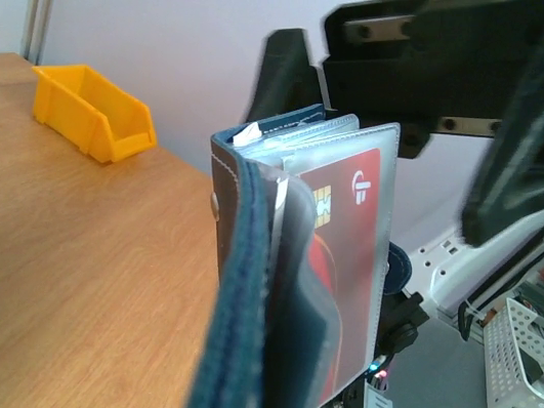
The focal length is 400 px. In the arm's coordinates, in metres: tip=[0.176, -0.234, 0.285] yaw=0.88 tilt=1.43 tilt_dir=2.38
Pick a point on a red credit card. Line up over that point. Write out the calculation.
Red credit card: pixel (357, 236)
Going straight down, the gripper lands: below the image
Error right in the image ≈ 0.021 m
Error up in the image ≈ 0.038 m
Image right, in the arm's axes = (cos(yaw), sin(yaw)) = (cos(0.88), sin(0.88)) = (0.637, 0.771)
Image up, in the arm's axes = (-sin(yaw), cos(yaw)) = (-0.771, 0.637)
Move = error right × image right + error up × image up = 0.021 × (0.637, 0.771) + 0.038 × (-0.771, 0.637) = (-0.016, 0.040) m
Target = tip + move = (0.176, -0.234) + (-0.016, 0.040) = (0.160, -0.194) m
Distance to move = √((-0.016)² + 0.040²) = 0.043 m
Lined up before moving (within 0.02 m)? 0.043 ≥ 0.02, so no
